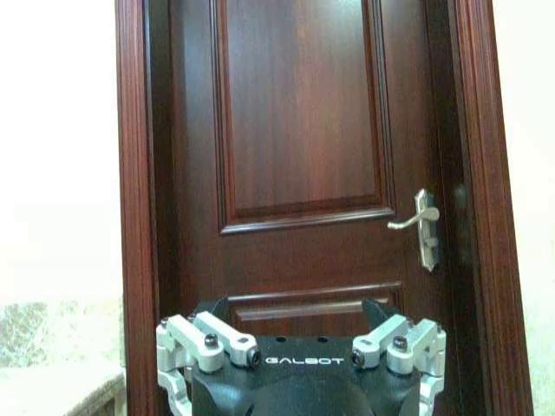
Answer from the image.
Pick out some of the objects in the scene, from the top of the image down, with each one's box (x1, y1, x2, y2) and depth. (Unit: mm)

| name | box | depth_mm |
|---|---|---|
| dark brown wooden door | [170, 0, 458, 414] | 720 |
| silver door handle | [388, 189, 440, 272] | 638 |

